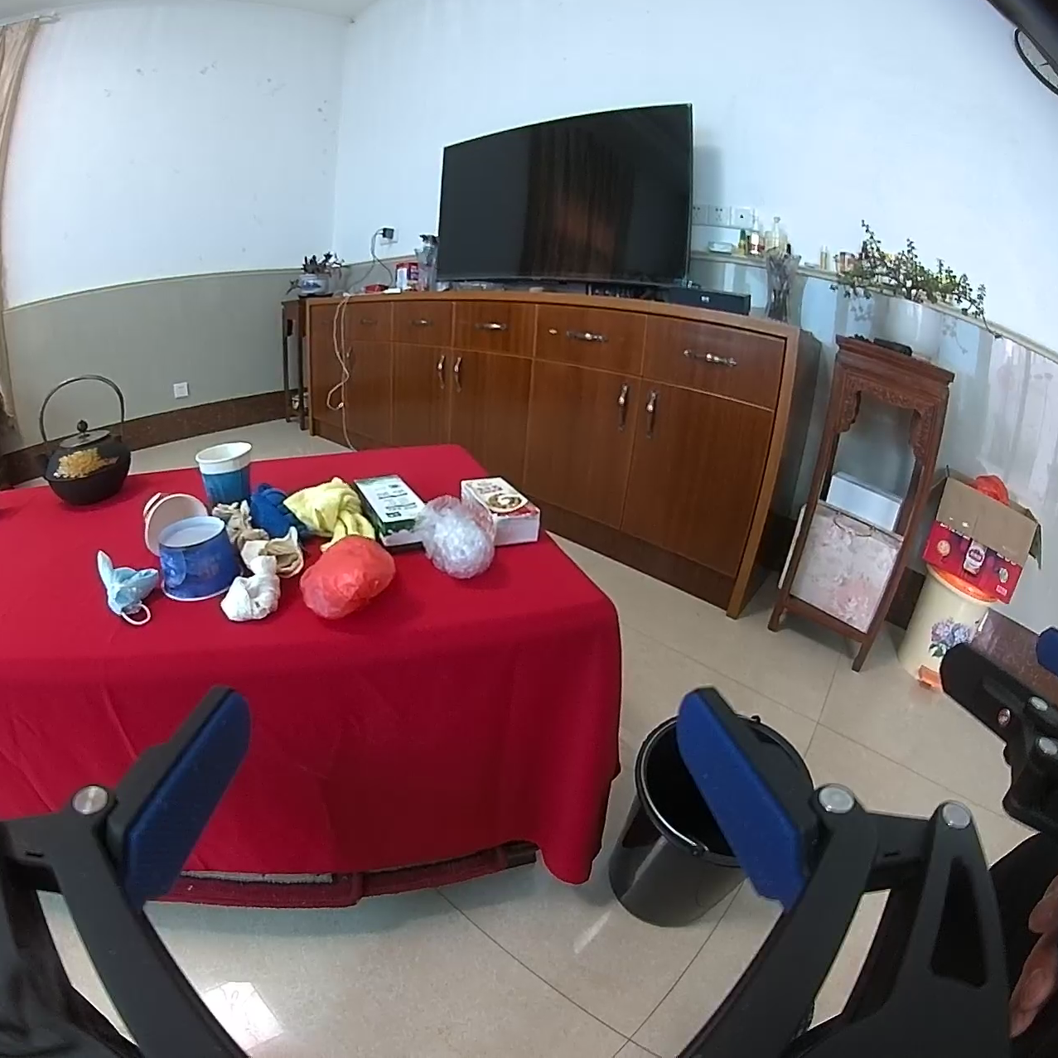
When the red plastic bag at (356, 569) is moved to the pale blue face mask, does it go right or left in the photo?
left

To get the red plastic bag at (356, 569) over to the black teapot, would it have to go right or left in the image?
left

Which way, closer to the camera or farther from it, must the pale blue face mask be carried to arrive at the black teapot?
farther

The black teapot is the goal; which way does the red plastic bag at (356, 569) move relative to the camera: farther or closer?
farther

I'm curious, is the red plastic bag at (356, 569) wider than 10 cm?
no

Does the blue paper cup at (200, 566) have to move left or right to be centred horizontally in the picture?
right

